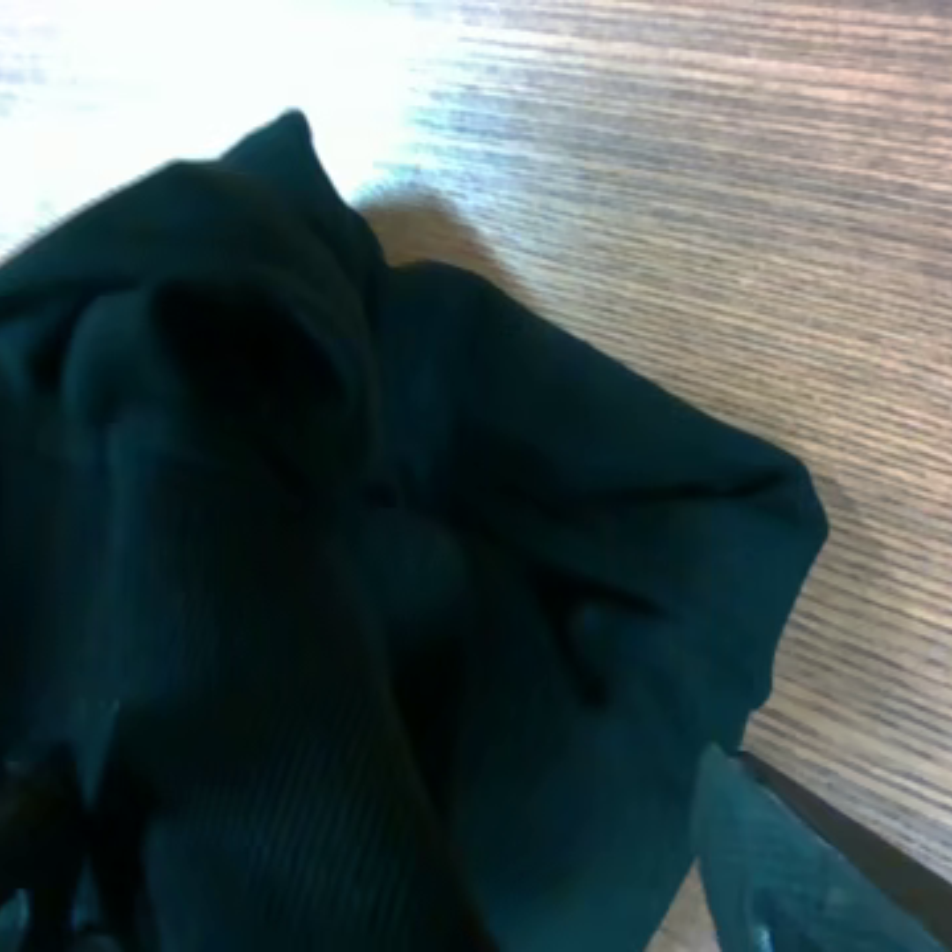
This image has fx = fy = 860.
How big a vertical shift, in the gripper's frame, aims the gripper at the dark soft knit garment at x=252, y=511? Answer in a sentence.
Relative to where the jaws point in the wrist view, the dark soft knit garment at x=252, y=511 is 2.2 cm up.
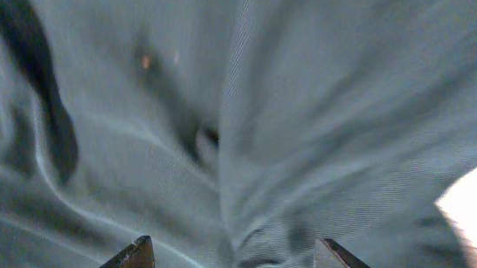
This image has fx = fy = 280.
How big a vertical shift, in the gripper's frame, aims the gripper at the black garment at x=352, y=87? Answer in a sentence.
Relative to where the jaws point in the wrist view, the black garment is 3.8 cm up.
